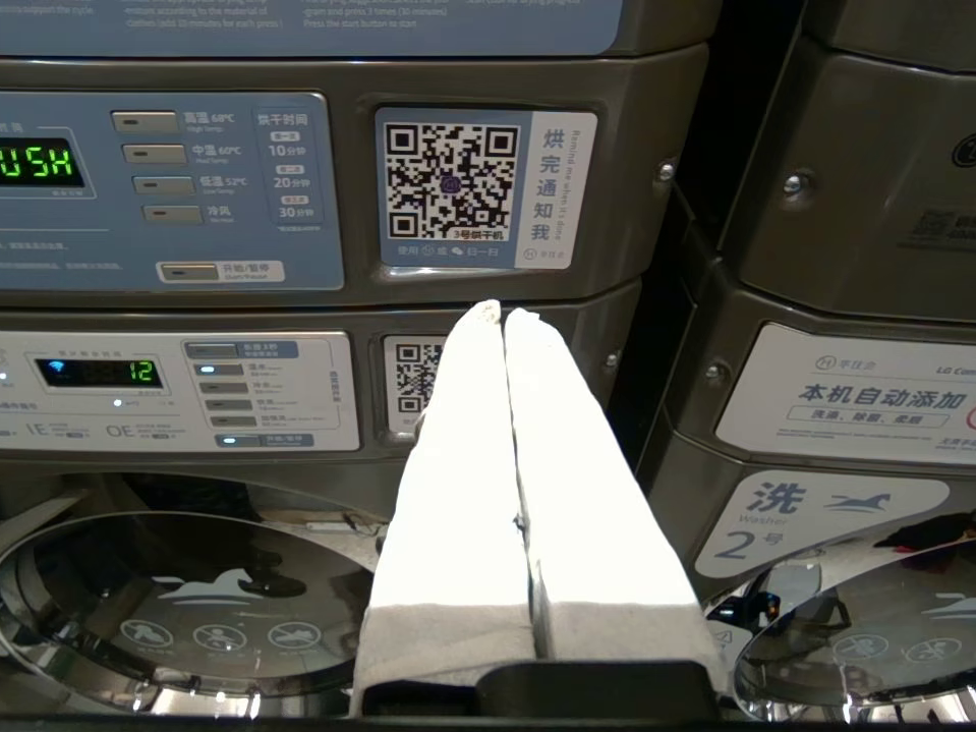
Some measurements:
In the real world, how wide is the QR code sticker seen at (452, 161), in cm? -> About 6.1 centimetres
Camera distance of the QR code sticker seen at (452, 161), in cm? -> About 30.8 centimetres
